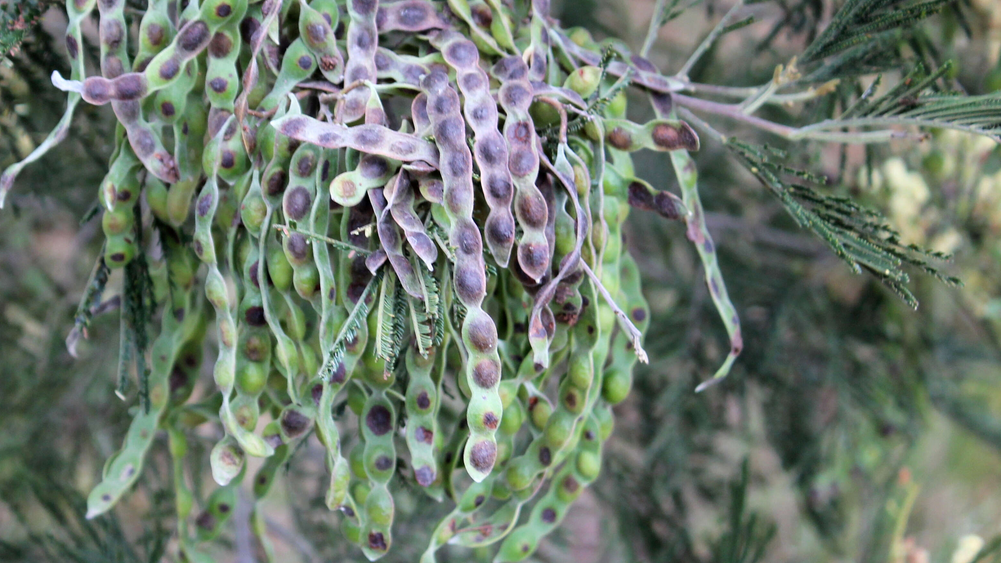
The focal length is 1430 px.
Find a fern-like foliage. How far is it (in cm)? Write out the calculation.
Position in the image: (840, 220)
Endpoints: (730, 141), (956, 284)
Span in pixels = sqrt((956 - 730)^2 + (284 - 141)^2) = 267 px
Real span ≈ 5.1 cm
Distance from the camera = focal length * real span / span in pixels = 1430 * 5.1 / 267 = 27.3 cm
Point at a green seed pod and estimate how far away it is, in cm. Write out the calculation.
Position in the image: (423, 420)
Endpoints: (415, 348), (432, 495)
Span in pixels = sqrt((432 - 415)^2 + (495 - 348)^2) = 148 px
Real span ≈ 2.7 cm
Distance from the camera = focal length * real span / span in pixels = 1430 * 2.7 / 148 = 26.1 cm
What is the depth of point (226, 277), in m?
0.263
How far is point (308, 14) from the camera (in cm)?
25.7
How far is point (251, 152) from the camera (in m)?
0.258
